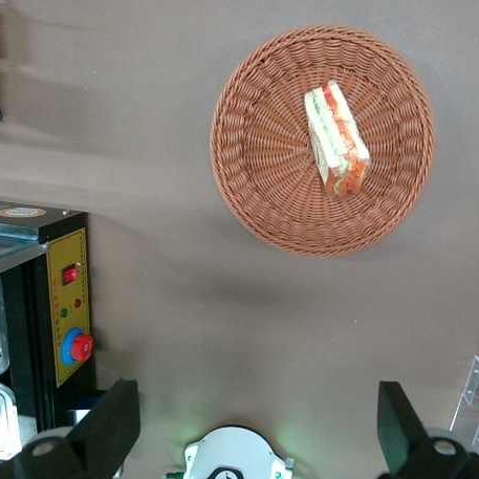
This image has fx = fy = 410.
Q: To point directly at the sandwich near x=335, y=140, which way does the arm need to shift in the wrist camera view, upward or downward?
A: Up.
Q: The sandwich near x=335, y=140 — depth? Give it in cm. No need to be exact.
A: About 47 centimeters.
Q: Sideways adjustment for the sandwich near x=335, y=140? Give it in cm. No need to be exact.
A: 6 centimeters to the right.
